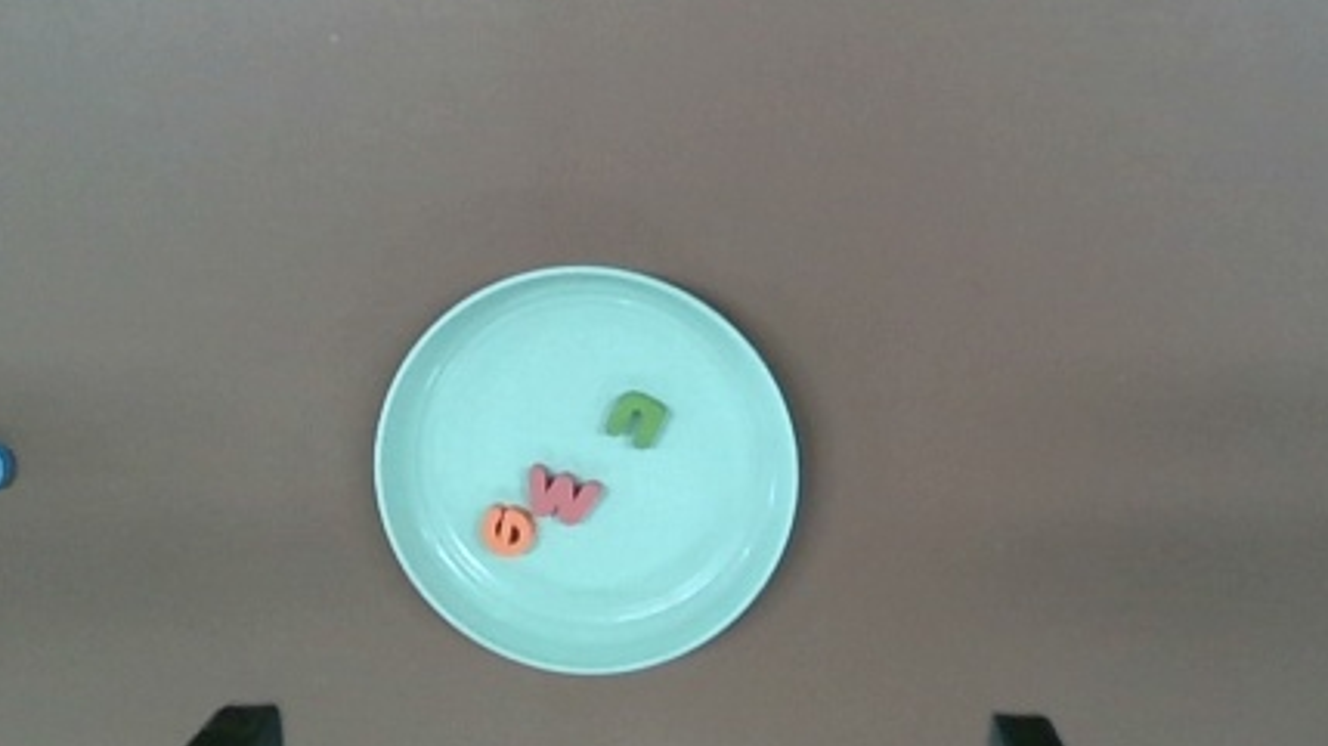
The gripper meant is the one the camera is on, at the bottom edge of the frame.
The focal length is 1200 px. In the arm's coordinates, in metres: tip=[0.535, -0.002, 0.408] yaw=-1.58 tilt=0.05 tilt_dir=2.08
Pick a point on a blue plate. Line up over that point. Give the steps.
Blue plate: pixel (509, 385)
Spot straight below the gripper: (732, 309)
Error right in the image ≈ -0.108 m
Error up in the image ≈ -0.034 m
Image right, in the arm's axes = (cos(yaw), sin(yaw)) = (cos(-1.58), sin(-1.58)) = (-0.009, -1.000)
Image up, in the arm's axes = (-sin(yaw), cos(yaw)) = (1.000, -0.009)
Move = error right × image right + error up × image up = -0.108 × (-0.009, -1.000) + (-0.034) × (1.000, -0.009) = (-0.033, 0.108) m
Goal = tip + move = (0.535, -0.002) + (-0.033, 0.108) = (0.502, 0.106) m
Distance to move = √((-0.033)² + 0.108²) = 0.113 m
Lined up before the move (within 0.02 m)? 0.113 ≥ 0.02, so no
